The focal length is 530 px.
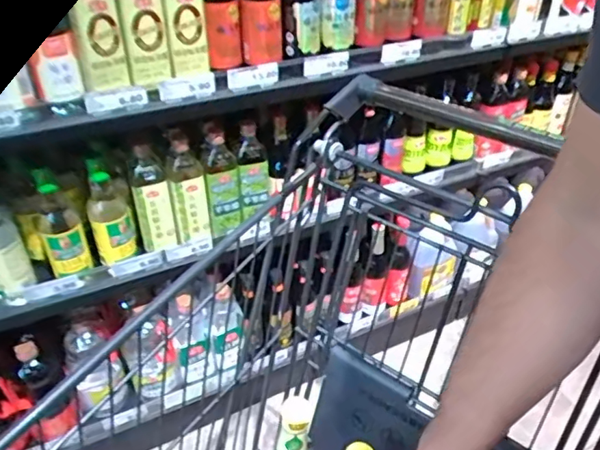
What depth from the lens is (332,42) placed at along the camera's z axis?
0.95 metres

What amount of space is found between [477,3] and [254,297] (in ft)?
2.46

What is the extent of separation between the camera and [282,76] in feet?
3.04

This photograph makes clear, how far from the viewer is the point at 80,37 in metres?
0.74

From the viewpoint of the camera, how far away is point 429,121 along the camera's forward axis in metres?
1.18

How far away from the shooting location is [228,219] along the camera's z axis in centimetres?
103.4

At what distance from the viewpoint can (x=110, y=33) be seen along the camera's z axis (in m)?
0.76

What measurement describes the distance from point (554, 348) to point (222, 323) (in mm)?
860

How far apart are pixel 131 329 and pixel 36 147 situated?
46.6 centimetres

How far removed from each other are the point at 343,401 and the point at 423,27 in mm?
708

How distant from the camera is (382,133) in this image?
3.667ft

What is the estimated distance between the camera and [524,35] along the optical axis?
1131 mm

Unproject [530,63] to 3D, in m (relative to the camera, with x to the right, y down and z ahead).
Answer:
(0.540, -0.377, 1.226)

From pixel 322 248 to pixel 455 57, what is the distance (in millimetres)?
480

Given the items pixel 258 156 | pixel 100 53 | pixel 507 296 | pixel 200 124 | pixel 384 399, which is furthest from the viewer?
pixel 258 156

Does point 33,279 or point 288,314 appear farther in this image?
point 288,314

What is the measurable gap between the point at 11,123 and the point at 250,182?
0.41m

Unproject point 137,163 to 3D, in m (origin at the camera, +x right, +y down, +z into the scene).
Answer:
(-0.287, -0.110, 0.960)

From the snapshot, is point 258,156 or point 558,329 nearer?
point 558,329

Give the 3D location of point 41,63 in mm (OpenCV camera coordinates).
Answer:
(-356, -222, 752)

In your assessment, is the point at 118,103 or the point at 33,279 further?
the point at 33,279

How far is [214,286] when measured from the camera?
3.547 feet

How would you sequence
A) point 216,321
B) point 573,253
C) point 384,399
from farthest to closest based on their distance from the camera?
point 216,321 > point 384,399 > point 573,253
